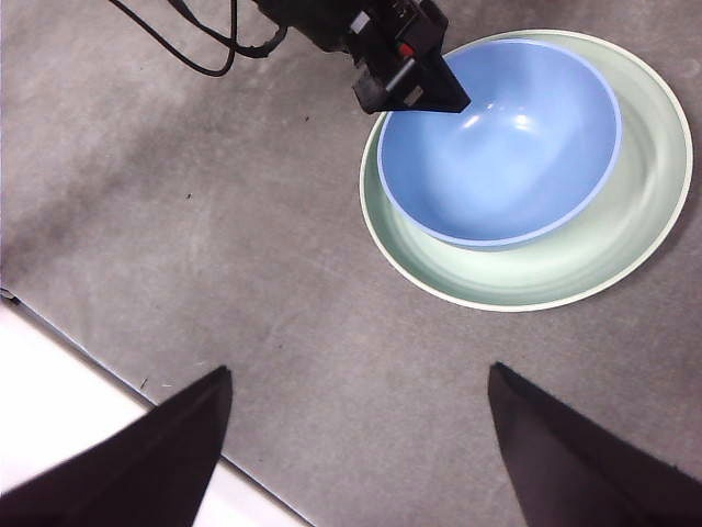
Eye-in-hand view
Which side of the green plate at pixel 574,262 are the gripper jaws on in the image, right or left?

left

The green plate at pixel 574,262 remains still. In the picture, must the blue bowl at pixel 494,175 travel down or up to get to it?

down

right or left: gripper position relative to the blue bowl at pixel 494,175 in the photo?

left

